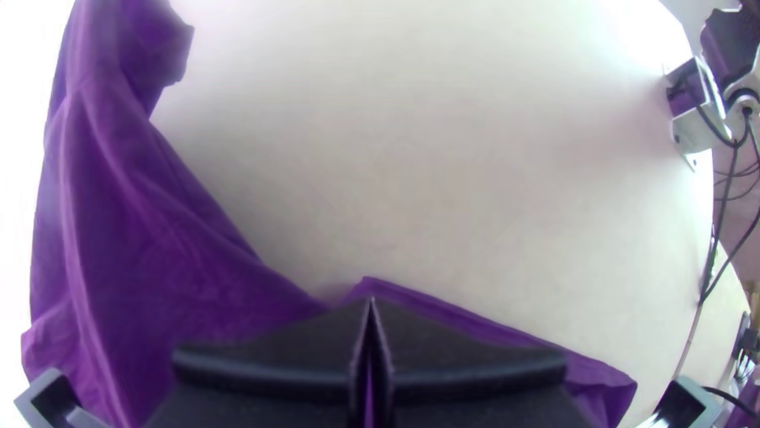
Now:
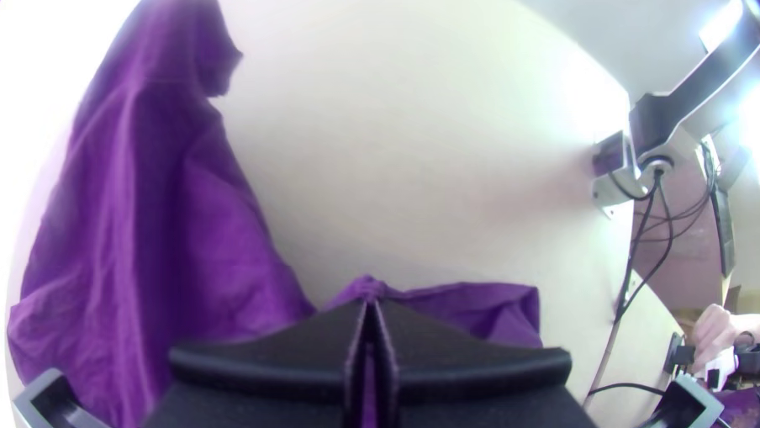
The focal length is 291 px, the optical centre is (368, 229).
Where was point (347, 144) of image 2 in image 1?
[349, 83]
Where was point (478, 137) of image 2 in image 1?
[529, 61]
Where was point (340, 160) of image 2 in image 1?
[340, 104]
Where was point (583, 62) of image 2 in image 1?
out of view
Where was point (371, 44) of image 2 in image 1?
out of view
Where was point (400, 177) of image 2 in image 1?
[427, 118]
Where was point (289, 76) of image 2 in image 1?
[271, 19]
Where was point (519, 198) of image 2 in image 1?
[593, 141]
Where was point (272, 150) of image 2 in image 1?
[253, 108]
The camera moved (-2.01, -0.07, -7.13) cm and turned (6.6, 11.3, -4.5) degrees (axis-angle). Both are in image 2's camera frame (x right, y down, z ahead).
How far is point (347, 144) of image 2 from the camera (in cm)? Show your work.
Match in image 1: (349, 83)
Lens distortion: too large to triangulate
Estimated depth: about 23.7 cm
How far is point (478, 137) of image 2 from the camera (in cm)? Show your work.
Match in image 1: (529, 61)
Lens distortion: too large to triangulate
Estimated depth: about 25.8 cm
